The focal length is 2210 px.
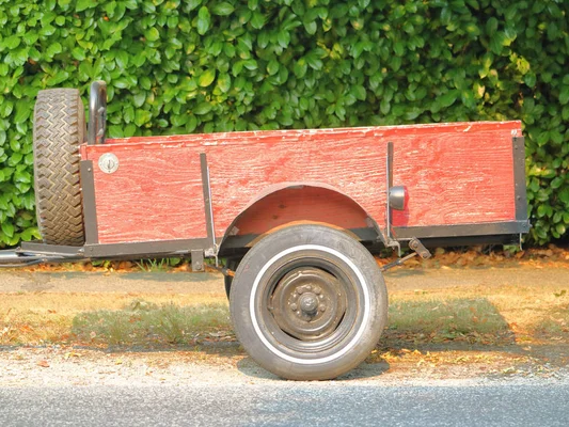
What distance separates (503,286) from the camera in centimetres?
1506

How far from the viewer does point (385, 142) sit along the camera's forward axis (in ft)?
34.5

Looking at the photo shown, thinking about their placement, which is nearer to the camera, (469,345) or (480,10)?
(469,345)

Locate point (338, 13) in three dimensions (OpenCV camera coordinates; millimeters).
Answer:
(373, -1372, 15172)

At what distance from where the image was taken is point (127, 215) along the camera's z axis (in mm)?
10593

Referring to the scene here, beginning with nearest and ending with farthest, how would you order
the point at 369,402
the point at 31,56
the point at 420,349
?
the point at 369,402
the point at 420,349
the point at 31,56

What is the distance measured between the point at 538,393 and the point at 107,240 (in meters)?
2.26

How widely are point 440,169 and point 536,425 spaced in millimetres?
2136

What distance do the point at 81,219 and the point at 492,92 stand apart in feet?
19.3

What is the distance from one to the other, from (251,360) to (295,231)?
1.27m

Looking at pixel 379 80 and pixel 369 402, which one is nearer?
pixel 369 402

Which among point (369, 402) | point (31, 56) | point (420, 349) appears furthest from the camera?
point (31, 56)

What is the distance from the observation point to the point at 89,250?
34.8 ft

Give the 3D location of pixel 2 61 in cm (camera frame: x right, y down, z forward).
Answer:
(-197, -106, 1547)

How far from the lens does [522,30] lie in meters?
15.6

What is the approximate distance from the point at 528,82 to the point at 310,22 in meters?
1.68

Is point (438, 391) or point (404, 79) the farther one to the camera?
point (404, 79)

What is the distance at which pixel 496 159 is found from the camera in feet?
34.9

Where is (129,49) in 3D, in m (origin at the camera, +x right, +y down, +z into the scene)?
(-1.08, -1.15, 15.49)

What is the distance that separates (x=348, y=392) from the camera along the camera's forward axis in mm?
9828

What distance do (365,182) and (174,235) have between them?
0.95 metres

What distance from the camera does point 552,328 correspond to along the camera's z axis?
1292 centimetres

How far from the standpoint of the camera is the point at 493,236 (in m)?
10.9
